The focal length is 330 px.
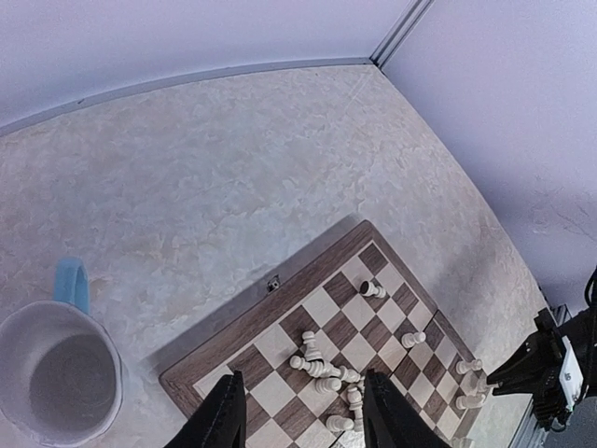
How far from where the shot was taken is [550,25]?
1.336 feet

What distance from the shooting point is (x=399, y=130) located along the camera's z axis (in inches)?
22.45

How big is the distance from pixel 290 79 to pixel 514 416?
0.65 metres

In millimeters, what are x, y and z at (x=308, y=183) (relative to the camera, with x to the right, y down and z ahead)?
(11, -52, 414)

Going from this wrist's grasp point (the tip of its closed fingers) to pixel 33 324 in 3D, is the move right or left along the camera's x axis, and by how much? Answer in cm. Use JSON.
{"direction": "left", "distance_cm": 16.4}

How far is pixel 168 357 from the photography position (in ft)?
0.84

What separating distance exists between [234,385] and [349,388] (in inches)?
9.00

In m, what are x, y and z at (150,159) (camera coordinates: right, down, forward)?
(-0.166, -0.073, 0.338)

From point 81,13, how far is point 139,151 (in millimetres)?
180

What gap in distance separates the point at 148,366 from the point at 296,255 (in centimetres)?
19.1

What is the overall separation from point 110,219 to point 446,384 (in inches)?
15.96

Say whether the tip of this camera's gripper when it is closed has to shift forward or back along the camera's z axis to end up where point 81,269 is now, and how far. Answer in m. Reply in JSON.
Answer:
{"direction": "forward", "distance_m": 0.091}

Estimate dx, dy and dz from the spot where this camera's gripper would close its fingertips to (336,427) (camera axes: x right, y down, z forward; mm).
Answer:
(31, 126, 156)

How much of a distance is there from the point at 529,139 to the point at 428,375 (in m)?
0.52

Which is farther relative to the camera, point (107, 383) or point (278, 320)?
point (278, 320)

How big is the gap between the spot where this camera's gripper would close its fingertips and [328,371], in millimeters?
193

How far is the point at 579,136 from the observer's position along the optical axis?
1.490 ft

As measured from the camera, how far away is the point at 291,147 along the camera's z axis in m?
0.43

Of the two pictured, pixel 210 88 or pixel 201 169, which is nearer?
pixel 201 169

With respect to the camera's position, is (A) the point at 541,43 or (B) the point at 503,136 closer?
(A) the point at 541,43

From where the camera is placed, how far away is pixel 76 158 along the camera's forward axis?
0.978 feet

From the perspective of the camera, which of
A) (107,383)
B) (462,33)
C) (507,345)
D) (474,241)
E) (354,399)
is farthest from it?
(462,33)

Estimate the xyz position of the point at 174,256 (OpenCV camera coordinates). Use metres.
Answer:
(-0.120, 0.030, 0.302)

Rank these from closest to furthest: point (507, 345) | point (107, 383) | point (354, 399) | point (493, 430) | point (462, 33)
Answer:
point (107, 383), point (354, 399), point (493, 430), point (507, 345), point (462, 33)

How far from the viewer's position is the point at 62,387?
19.1cm

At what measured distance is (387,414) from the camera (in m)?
0.07

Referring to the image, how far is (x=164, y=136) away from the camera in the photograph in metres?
0.36
